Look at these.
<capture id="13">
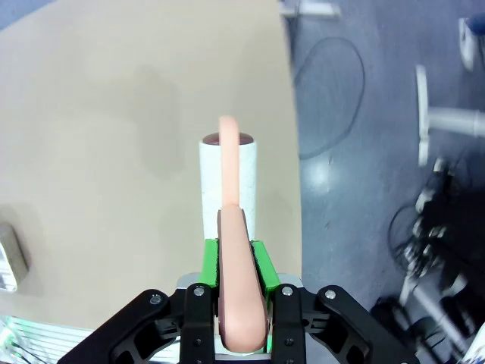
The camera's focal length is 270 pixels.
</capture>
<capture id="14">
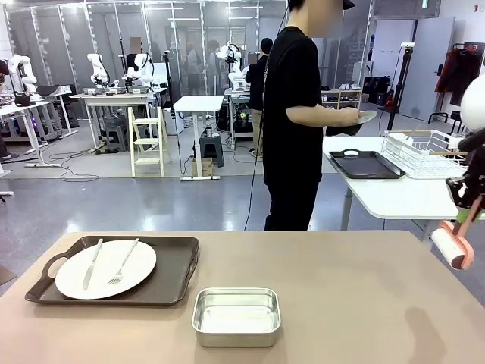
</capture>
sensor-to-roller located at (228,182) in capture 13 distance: 17.0 centimeters
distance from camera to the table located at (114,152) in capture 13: 35.5 centimeters
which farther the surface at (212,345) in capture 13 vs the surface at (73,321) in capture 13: the surface at (73,321) in capture 13
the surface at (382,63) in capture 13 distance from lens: 116.0 centimeters
